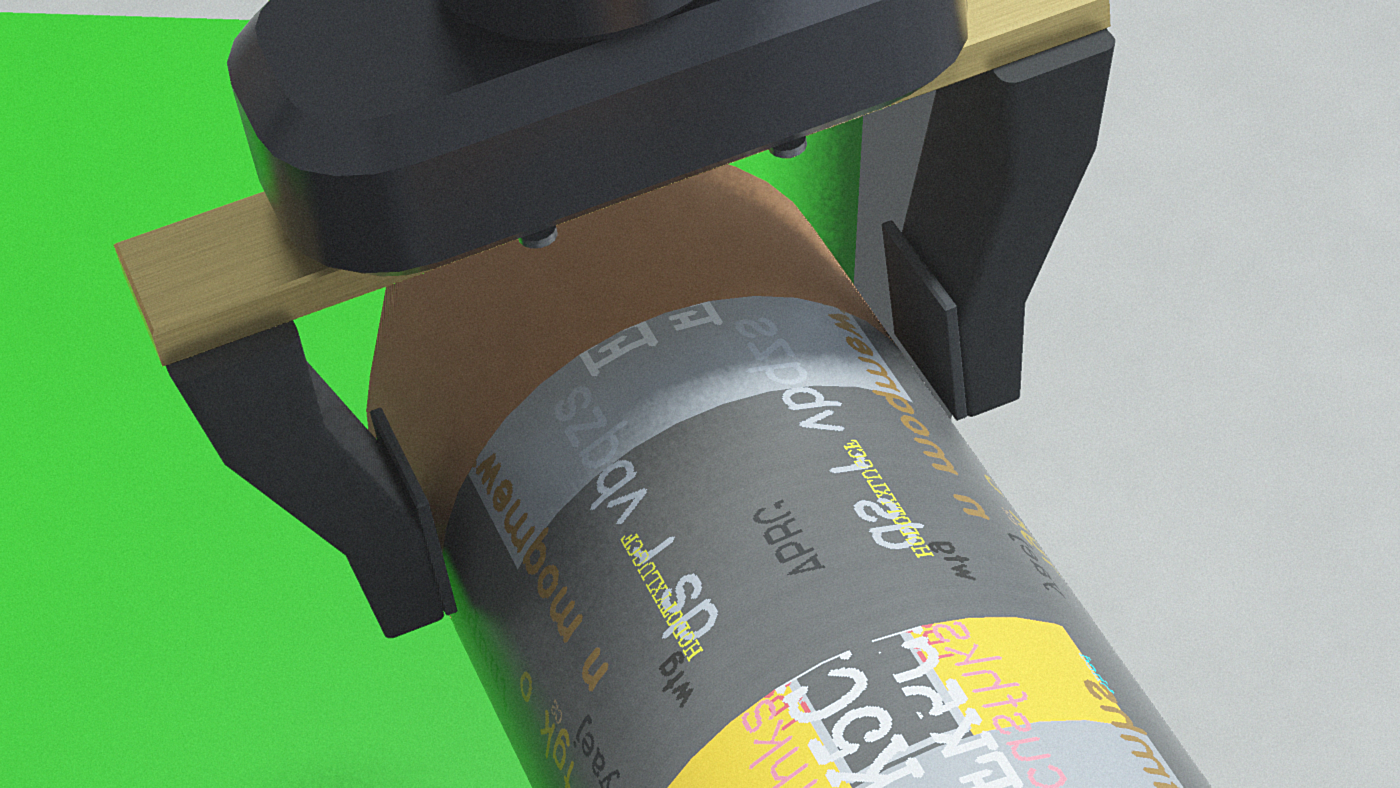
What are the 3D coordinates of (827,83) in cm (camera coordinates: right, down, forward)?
(1.6, -3.8, 38.2)

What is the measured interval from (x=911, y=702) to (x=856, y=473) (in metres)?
0.042

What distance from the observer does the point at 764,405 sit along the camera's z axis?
40.8 cm

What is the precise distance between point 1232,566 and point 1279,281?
21.9cm

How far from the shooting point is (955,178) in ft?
1.410

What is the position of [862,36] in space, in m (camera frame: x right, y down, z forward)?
(0.020, -0.044, 0.380)

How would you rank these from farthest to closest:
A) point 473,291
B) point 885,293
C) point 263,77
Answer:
1. point 885,293
2. point 473,291
3. point 263,77

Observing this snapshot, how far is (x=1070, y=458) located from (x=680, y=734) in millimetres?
1543

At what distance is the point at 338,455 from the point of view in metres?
0.401

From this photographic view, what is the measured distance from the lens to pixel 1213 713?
5.897ft

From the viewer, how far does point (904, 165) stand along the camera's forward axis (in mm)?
626

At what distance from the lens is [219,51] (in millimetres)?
916

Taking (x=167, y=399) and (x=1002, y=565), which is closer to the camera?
(x=1002, y=565)

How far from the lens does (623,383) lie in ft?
1.363

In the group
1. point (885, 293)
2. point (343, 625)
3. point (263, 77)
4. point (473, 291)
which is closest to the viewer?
point (263, 77)

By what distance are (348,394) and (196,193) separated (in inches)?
3.40

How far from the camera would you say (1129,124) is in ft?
6.744

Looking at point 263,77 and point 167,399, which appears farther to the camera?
point 167,399

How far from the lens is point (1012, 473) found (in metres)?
1.899

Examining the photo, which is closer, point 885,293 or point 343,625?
point 885,293

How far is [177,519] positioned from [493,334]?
1.329ft

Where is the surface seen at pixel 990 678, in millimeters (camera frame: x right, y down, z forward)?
(35, 34, 371)

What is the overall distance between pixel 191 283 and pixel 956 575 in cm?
10.2
